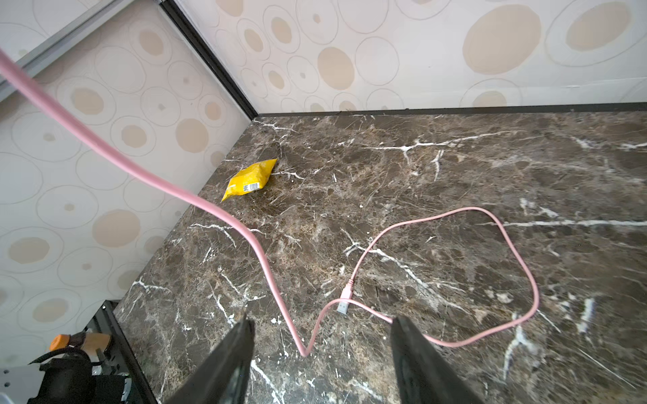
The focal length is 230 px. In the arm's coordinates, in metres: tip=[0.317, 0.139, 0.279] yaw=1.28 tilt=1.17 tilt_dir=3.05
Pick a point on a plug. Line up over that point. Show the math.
Plug: at (347, 293)
Going straight down, the gripper lands at: (408, 367)
Gap right in the image ≈ -0.072 m
Gap up in the image ≈ 0.092 m
Image right, in the arm's axes = (cos(yaw), sin(yaw)) = (cos(1.28), sin(1.28)) = (0.287, 0.958)
Image up, in the arm's axes = (-sin(yaw), cos(yaw)) = (-0.958, 0.287)
Move = gap right × image right + gap up × image up = -0.072 × (0.287, 0.958) + 0.092 × (-0.958, 0.287) = (-0.109, -0.043) m
Target = tip + move = (0.317, 0.139) + (-0.109, -0.043) = (0.208, 0.096) m
Length of the move = √((-0.109)² + (-0.043)²) = 0.117 m
Already lined up (within 0.02 m)? 0.117 ≥ 0.02, so no
